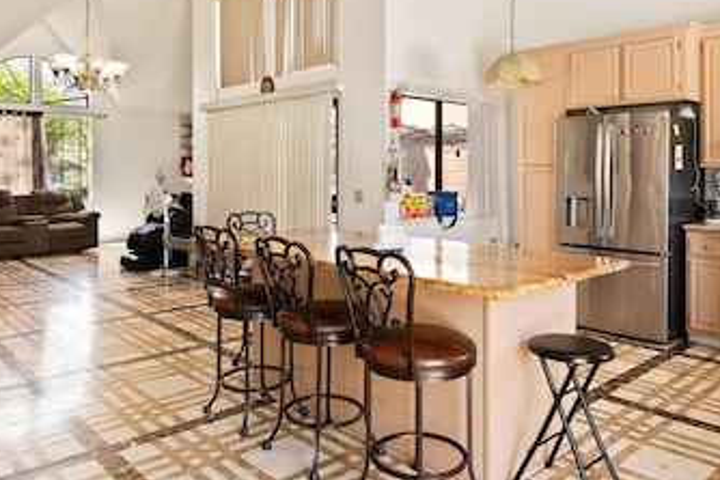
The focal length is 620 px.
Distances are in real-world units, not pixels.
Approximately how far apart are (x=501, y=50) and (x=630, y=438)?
4091mm

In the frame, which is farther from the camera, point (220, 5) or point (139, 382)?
point (220, 5)

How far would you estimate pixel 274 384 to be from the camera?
3.76 meters

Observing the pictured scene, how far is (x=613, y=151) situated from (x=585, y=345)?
9.17ft

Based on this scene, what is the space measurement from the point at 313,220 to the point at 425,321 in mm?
3306

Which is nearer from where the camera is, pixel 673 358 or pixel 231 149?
pixel 673 358

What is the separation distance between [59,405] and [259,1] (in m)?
4.85

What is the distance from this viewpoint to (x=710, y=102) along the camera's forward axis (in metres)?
4.77

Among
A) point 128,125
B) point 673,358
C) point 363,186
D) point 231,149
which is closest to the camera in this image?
point 673,358

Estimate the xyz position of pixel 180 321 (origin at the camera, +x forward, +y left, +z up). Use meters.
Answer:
(5.47, 1.57, -0.70)

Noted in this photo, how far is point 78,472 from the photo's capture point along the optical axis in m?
2.81

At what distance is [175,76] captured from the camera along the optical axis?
10.2 meters

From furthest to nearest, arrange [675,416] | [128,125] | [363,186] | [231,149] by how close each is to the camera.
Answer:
[128,125] > [231,149] > [363,186] > [675,416]

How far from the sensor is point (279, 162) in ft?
20.9

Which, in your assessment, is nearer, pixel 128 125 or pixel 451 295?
pixel 451 295

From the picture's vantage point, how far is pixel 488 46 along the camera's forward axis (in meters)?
6.02

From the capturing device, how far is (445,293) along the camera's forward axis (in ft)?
8.98

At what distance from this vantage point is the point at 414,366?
2315 mm

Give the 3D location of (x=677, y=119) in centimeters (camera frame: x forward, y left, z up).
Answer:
(467, -238, 92)

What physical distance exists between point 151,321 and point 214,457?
2.76m

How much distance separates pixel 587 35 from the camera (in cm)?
566

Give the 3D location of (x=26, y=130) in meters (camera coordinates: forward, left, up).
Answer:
(10.01, 5.49, 1.83)

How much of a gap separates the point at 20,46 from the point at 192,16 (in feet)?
12.3
